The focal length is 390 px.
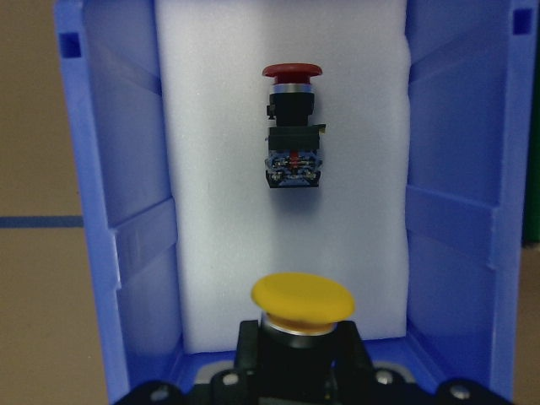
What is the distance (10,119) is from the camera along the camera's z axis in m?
0.303

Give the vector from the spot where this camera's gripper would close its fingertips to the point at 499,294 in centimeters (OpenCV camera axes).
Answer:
(9.5, -1.5, 2.4)

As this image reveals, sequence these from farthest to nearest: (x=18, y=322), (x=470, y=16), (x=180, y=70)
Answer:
1. (x=18, y=322)
2. (x=180, y=70)
3. (x=470, y=16)

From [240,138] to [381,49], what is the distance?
115 millimetres

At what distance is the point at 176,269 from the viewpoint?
0.288 metres

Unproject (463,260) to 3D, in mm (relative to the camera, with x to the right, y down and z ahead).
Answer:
(103, 30, 211)

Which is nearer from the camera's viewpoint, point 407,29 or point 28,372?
point 407,29

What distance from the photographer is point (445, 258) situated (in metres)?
0.232

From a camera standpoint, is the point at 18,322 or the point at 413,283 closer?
the point at 413,283

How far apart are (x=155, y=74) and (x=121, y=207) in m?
0.111

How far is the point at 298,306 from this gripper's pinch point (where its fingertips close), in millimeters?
28

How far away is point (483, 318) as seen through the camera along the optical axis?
197 millimetres

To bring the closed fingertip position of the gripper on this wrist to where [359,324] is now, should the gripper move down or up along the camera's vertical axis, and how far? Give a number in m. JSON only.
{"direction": "down", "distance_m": 0.034}

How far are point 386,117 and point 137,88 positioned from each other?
0.166 metres

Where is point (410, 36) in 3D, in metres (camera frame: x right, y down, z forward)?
(0.094, -0.114, 0.265)

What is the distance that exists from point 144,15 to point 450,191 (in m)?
0.213

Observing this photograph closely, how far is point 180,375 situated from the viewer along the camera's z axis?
27.5 cm

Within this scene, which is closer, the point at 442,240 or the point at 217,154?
the point at 442,240

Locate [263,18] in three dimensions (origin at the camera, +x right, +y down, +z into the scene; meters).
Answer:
(-0.006, -0.126, 0.265)

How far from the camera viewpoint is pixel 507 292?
0.605ft

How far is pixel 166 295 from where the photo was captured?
260 millimetres

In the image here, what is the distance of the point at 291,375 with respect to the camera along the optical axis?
12.1 centimetres

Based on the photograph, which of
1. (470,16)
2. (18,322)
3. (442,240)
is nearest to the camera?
(470,16)

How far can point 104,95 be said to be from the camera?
0.182 m

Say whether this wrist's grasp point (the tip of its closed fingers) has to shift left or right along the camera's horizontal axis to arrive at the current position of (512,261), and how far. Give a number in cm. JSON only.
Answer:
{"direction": "right", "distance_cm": 9.9}

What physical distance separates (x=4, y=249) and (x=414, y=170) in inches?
12.80

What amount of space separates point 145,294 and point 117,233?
0.053m
